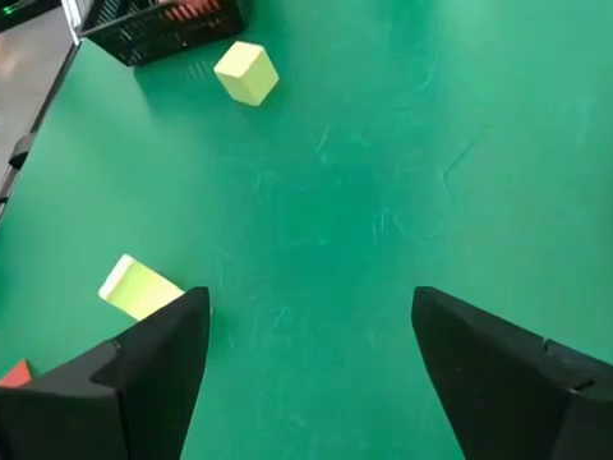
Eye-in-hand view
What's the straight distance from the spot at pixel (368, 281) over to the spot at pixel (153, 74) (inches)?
The distance is about 11.3in.

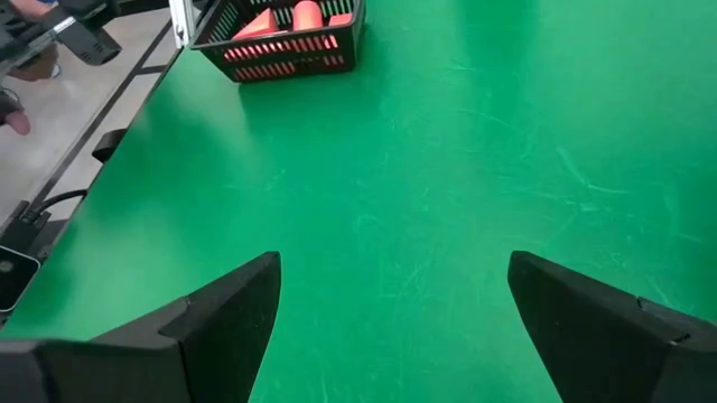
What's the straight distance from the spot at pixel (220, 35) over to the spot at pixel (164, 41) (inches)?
The distance is about 102.3in.

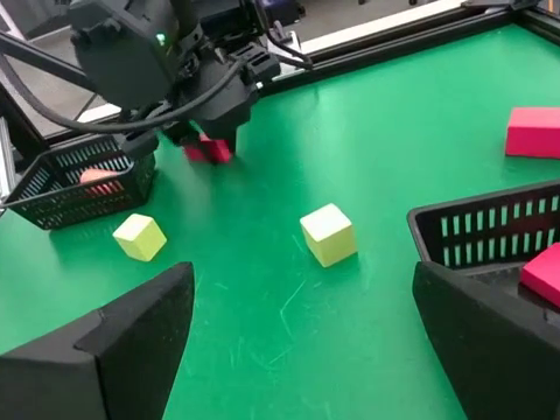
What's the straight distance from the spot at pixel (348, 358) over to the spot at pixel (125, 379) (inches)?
The distance is about 7.2in.

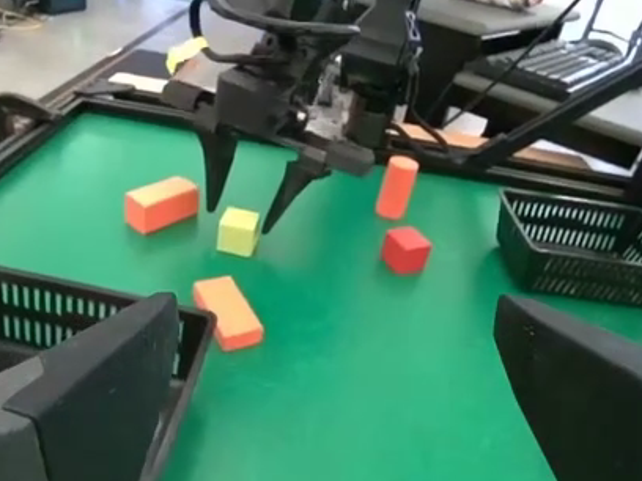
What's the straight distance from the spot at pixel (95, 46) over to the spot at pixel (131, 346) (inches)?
The distance is about 163.8in.

